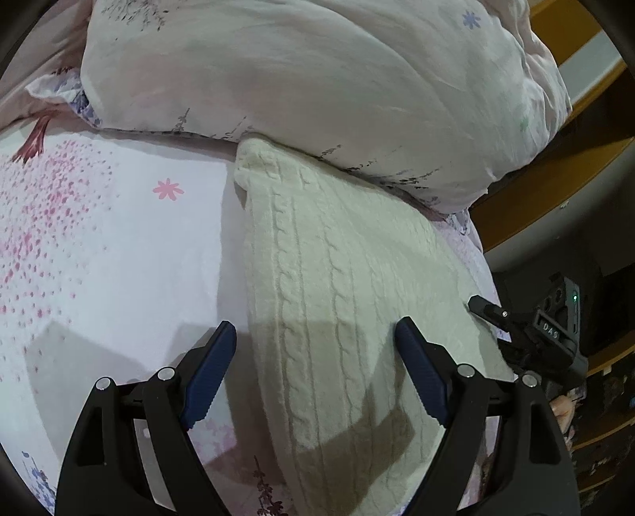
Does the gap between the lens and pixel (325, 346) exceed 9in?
No.

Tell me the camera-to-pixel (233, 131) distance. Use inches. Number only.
5.9

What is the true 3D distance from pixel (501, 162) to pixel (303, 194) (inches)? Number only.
9.2

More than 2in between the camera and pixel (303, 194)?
Yes.

